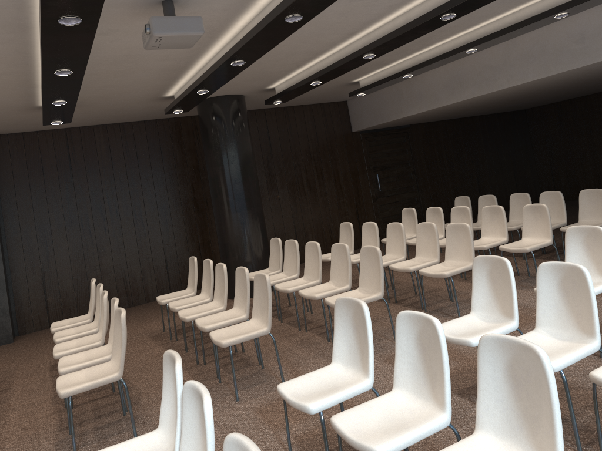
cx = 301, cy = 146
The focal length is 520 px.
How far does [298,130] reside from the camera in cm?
1054

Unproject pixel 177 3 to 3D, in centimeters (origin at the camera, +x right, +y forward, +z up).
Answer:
(-94, 391, 108)

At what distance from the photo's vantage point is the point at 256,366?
4870 mm

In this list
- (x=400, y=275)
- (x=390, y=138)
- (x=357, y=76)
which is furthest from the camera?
(x=390, y=138)

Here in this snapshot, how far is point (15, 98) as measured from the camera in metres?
6.01

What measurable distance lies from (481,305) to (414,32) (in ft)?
8.67

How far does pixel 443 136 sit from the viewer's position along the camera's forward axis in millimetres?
12241

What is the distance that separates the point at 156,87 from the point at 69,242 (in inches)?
137

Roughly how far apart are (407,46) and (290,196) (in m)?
4.51

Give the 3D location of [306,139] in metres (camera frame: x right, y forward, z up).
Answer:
(0.11, 10.60, 0.13)

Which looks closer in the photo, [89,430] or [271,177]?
[89,430]

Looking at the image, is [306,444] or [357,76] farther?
[357,76]

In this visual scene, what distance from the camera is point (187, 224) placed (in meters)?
9.31

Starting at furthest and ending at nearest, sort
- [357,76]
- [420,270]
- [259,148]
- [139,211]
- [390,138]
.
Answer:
[390,138]
[259,148]
[139,211]
[357,76]
[420,270]

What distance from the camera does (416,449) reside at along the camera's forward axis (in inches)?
120

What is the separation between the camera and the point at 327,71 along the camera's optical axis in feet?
21.0

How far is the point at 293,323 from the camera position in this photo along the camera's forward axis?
20.1 feet

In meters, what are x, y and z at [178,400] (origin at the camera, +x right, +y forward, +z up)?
(-0.59, 2.50, -1.23)

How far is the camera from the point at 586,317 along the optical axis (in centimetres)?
307

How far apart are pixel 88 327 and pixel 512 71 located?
20.8 ft

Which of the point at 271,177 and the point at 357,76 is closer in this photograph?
the point at 357,76

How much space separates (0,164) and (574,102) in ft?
39.8

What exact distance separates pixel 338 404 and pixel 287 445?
582mm
